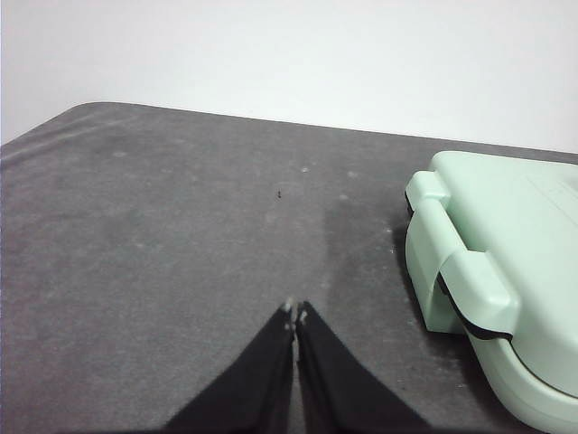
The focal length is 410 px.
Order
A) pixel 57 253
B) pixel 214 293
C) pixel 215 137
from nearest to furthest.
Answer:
pixel 214 293
pixel 57 253
pixel 215 137

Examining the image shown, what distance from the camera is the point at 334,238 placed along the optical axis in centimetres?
40.3

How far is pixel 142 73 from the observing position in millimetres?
670

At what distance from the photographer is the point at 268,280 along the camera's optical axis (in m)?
0.338

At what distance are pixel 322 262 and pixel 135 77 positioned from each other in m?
0.498

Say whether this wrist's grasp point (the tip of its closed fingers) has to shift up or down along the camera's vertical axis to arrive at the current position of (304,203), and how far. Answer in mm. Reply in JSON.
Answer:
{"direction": "up", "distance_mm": 45}

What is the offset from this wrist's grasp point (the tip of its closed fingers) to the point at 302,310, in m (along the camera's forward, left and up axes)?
(-0.004, -0.001, 0.003)

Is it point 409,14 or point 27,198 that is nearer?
point 27,198

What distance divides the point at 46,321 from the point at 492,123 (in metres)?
0.707

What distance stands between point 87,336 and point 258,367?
234mm

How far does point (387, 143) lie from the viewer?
26.01 inches

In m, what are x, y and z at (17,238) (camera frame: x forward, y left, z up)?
(0.356, 0.240, -0.018)

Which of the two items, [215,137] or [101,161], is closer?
[101,161]

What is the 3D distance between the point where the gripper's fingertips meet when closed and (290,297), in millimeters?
204

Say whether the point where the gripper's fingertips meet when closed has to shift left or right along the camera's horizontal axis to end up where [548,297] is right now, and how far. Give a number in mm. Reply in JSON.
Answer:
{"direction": "right", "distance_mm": 130}

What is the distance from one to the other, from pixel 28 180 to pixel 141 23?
324mm

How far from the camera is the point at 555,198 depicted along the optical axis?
31.7 cm

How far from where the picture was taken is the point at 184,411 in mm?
71

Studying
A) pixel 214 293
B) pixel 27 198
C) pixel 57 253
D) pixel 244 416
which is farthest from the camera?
pixel 27 198

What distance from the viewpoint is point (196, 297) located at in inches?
12.35

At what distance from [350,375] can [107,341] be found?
0.783 feet

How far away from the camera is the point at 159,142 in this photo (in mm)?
577

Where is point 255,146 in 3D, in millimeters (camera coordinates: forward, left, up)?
(597, 59, 104)

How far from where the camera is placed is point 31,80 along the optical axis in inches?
26.54

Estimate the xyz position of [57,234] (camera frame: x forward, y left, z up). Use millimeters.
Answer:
(365, 211, -15)

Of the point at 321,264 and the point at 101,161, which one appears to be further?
the point at 101,161

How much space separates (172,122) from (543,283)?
0.578 m
